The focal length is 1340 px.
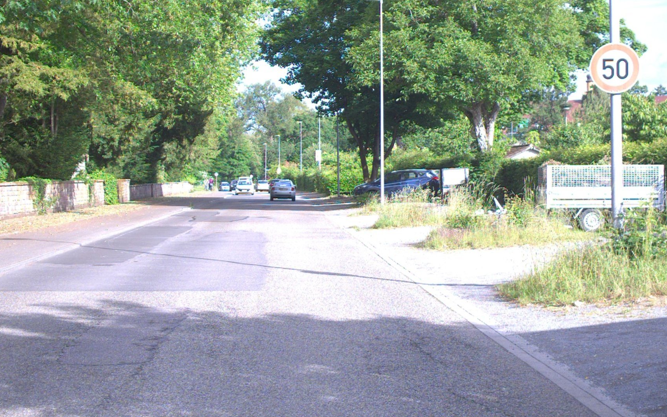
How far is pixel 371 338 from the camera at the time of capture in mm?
11373

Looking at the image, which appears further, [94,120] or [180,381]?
[94,120]

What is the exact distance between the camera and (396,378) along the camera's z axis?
9156mm

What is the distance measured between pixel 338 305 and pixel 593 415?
6615mm

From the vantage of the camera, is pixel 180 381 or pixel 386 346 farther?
pixel 386 346

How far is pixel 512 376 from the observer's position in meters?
9.34

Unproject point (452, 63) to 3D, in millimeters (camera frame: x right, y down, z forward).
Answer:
(4799, -5789, 53992)

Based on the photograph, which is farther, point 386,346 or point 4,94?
point 4,94

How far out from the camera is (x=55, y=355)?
996 cm

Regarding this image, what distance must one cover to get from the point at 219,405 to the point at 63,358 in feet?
7.73

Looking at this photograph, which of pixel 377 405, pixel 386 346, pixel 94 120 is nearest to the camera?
pixel 377 405

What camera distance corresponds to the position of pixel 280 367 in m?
9.43

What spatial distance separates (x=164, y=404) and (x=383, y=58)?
47.1 meters

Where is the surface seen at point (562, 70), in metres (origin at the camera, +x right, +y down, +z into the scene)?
(11.01, -6.58, 64.30)

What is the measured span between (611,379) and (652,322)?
2899 mm

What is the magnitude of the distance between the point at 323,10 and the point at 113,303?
5671cm

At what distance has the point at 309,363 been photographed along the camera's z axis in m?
9.66

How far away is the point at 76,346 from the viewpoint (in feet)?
34.5

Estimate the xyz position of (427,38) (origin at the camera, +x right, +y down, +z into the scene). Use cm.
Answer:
(382, -683, 5417)

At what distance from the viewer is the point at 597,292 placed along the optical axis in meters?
14.2

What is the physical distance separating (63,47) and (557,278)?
32728 mm

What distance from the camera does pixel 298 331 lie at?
11.7 m

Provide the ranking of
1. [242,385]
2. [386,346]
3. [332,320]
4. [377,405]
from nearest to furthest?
[377,405], [242,385], [386,346], [332,320]
